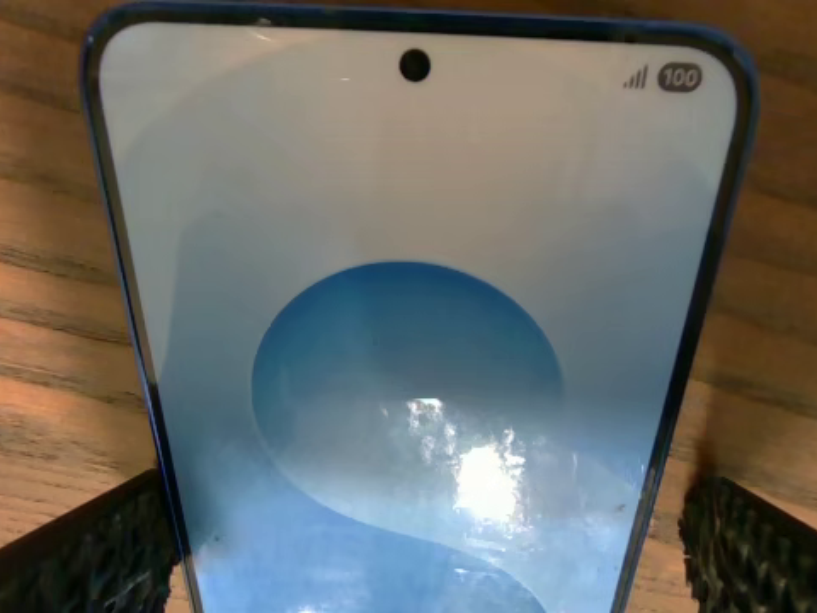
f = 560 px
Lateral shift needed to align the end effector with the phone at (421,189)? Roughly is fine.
1 millimeter left
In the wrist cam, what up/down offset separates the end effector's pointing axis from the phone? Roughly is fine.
55 millimeters up
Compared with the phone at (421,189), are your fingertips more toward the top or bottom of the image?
bottom
